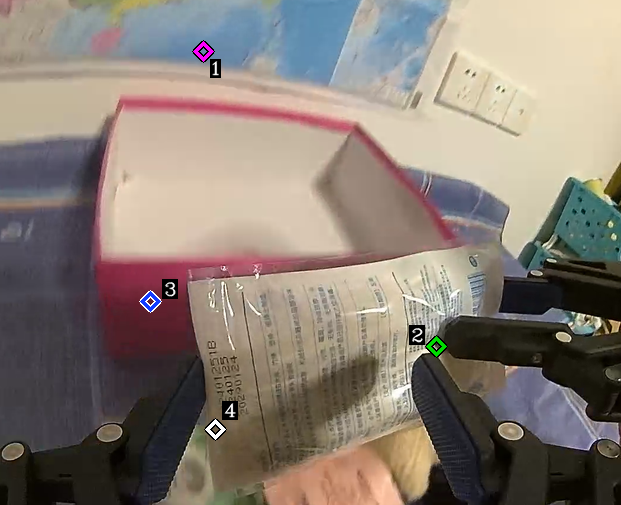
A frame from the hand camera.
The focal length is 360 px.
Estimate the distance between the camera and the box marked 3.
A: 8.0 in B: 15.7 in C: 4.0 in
A
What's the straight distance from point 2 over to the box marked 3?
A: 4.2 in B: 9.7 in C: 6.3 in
C
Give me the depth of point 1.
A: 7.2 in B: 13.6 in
B
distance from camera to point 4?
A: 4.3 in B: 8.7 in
A
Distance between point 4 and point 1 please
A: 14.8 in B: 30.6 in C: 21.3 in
A
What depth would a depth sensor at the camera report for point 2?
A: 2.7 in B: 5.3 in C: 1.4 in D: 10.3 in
B
